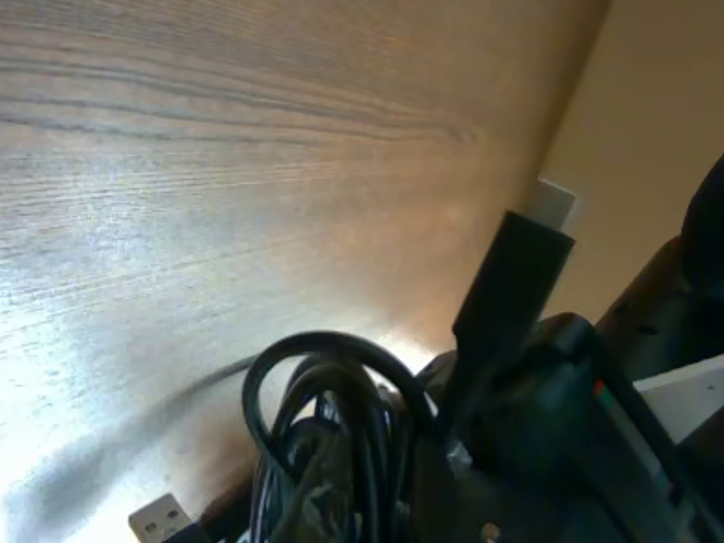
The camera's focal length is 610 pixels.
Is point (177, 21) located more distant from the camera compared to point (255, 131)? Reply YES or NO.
NO
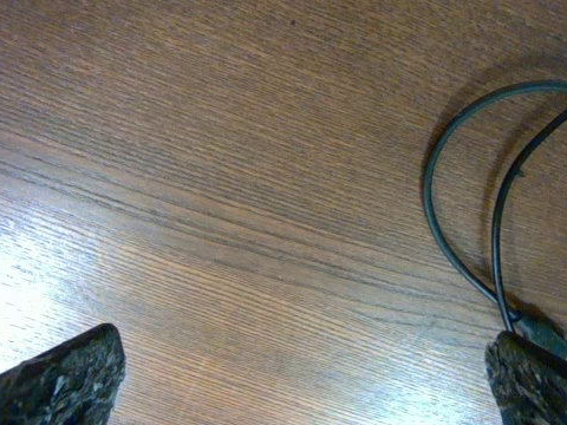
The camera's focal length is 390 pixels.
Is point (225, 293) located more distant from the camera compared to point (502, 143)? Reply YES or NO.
YES
